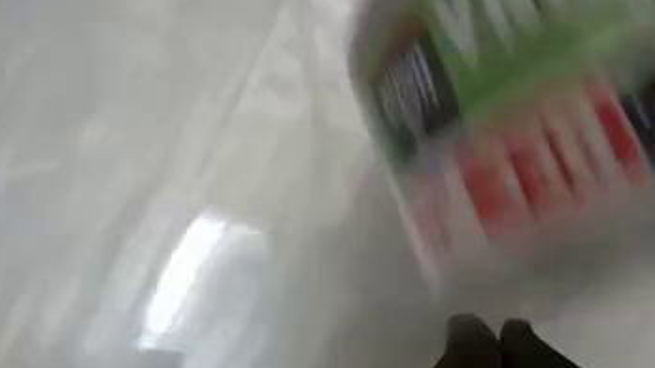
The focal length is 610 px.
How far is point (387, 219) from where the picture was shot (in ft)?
0.369

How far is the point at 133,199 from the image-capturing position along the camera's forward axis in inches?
4.48

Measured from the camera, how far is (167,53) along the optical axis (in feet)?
0.387

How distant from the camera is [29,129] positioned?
0.116m

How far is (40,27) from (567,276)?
0.343ft

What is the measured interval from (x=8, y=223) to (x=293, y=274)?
1.90 inches

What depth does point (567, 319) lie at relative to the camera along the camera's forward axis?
0.356ft

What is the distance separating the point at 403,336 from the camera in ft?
0.357

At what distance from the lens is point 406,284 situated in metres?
0.110

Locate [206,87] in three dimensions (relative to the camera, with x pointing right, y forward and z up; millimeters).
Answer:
(-21, 117, 17)

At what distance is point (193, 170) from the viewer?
11.4cm

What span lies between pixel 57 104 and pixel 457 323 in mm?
80

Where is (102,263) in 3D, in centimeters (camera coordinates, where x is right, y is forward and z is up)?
(-3.8, 11.2, -1.4)

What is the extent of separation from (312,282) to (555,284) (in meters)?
0.046

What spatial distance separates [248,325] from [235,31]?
53mm

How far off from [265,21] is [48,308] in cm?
6.3

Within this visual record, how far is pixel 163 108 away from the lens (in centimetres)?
11.6

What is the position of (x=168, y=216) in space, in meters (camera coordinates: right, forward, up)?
(-0.027, 0.113, -0.006)
